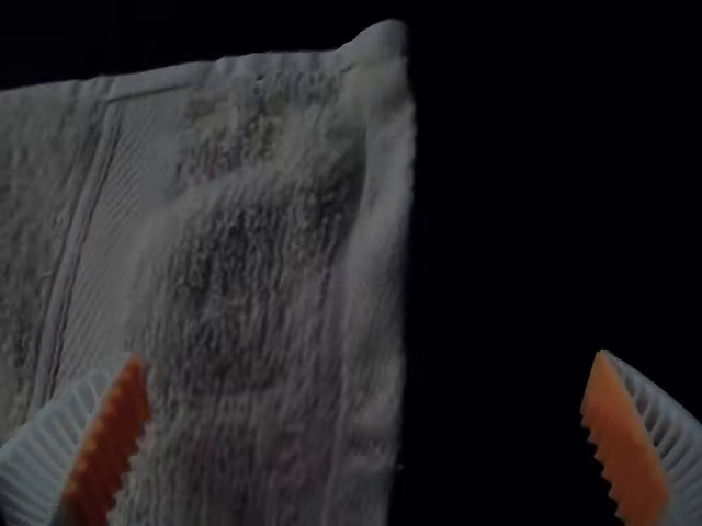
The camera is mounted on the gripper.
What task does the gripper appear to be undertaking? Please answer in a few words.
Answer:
Possibly grasping or folding cloth
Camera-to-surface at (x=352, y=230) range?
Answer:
Approx. 131 millimeters
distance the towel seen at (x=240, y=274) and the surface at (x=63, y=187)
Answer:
Approx. 62 millimeters
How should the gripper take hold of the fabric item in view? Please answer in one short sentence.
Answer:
It should pinch the fabric gently at an edge or corner and lift it slowly.
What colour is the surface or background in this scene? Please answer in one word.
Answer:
Black
